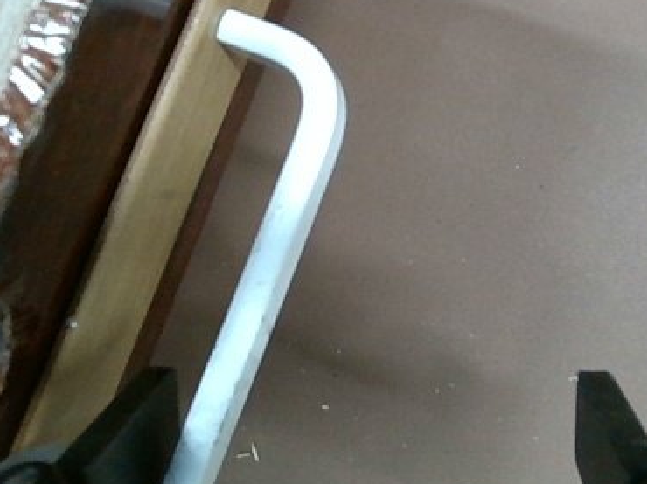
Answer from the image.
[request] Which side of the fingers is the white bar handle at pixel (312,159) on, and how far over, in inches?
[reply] Left 0.4 inches
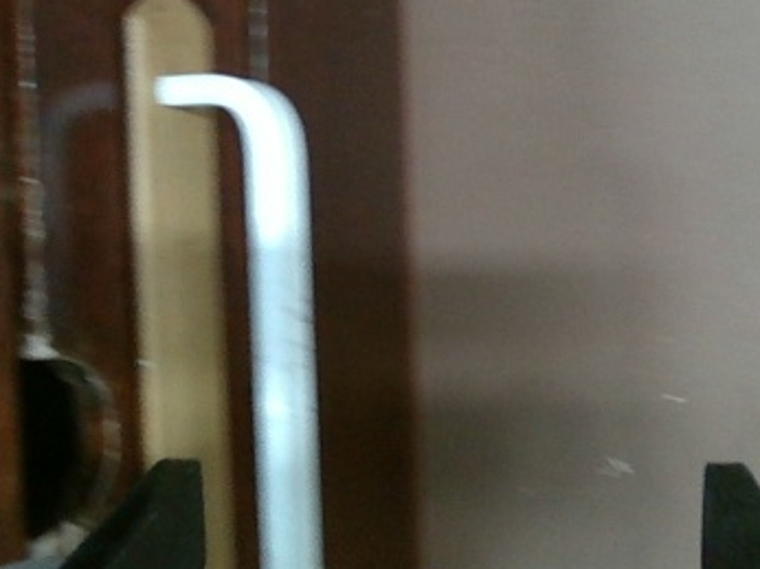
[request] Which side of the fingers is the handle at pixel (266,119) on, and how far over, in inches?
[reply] Left 1.7 inches
